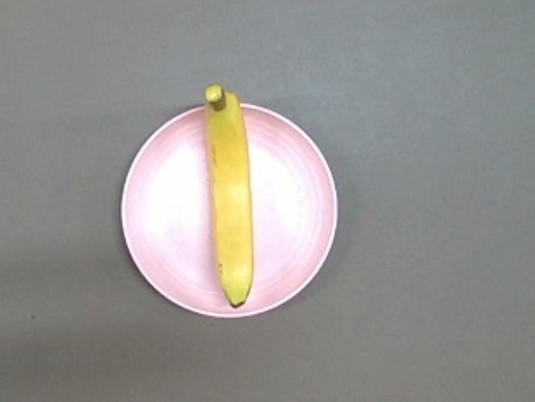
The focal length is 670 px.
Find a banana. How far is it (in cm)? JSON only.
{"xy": [226, 197], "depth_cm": 57.7}
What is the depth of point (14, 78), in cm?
63.0
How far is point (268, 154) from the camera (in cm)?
61.6
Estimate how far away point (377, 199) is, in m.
0.625
